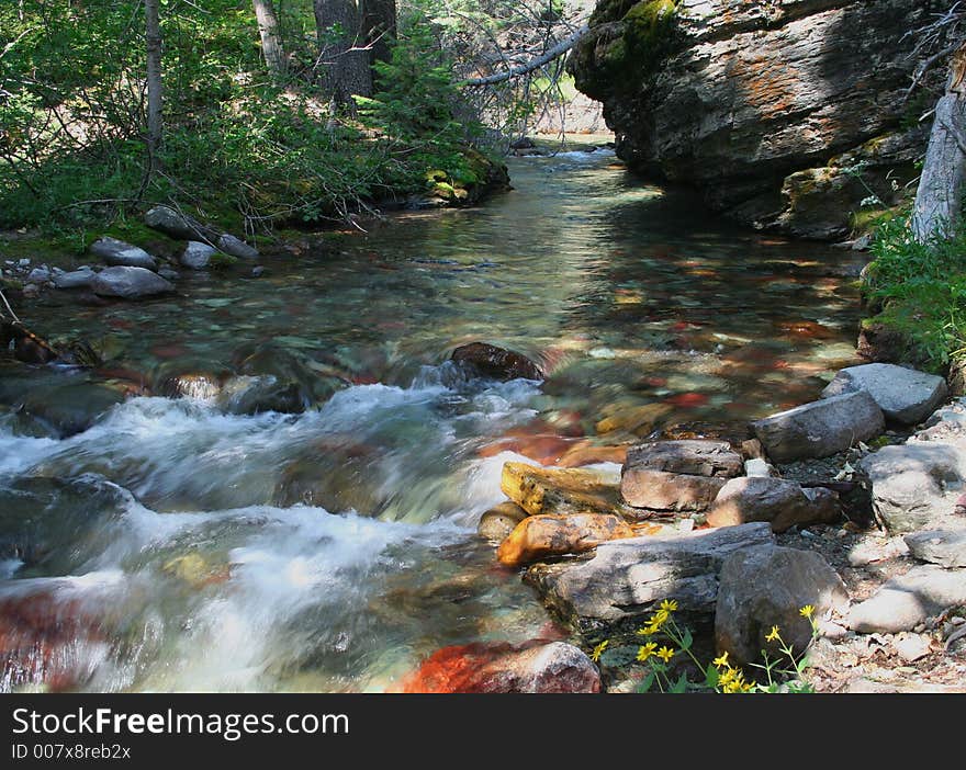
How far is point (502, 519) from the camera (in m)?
4.33
